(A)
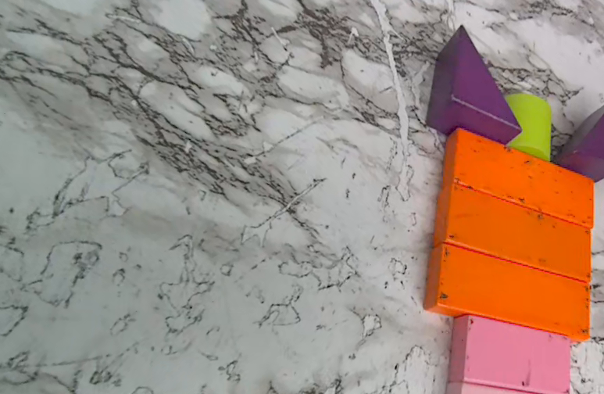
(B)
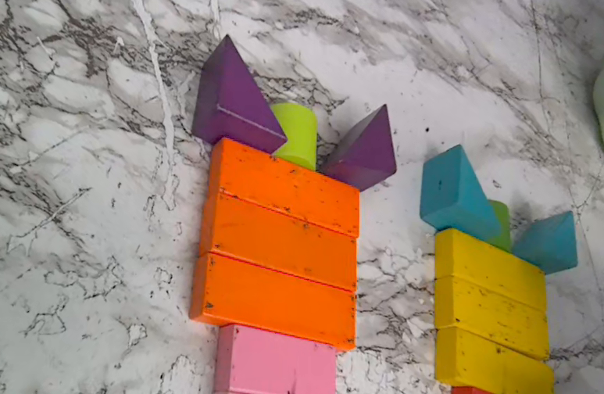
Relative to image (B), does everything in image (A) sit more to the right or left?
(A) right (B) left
(A) right
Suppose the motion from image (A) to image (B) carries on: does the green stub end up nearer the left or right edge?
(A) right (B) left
(B) left
